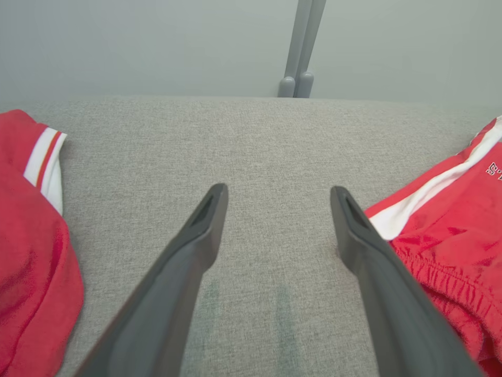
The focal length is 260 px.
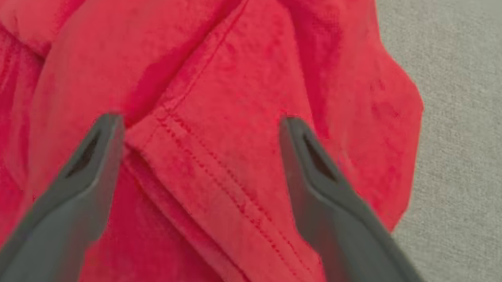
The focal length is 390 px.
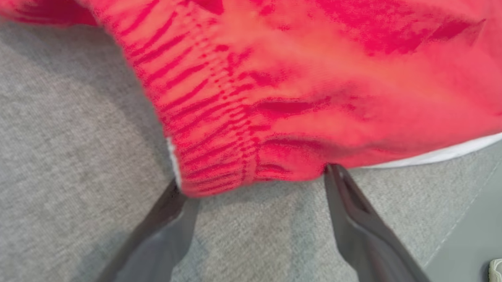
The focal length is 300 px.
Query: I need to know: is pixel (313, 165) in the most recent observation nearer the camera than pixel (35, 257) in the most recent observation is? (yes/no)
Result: No.
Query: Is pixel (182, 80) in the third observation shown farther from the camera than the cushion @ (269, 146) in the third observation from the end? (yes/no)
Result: No.
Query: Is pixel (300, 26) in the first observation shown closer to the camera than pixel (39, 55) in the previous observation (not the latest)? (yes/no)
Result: No.
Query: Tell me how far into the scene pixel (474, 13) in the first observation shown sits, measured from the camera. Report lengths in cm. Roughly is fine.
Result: 56 centimetres.
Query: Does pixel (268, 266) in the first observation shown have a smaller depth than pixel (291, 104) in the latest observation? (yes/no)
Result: No.
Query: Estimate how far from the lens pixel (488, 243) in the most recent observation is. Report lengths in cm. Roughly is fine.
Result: 60 centimetres.
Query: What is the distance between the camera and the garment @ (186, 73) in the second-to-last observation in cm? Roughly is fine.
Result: 12 centimetres.
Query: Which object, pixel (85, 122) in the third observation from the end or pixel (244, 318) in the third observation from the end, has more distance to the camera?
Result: Pixel (85, 122) in the third observation from the end.
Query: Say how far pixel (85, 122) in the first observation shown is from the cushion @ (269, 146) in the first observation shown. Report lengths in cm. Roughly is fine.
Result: 19 centimetres.
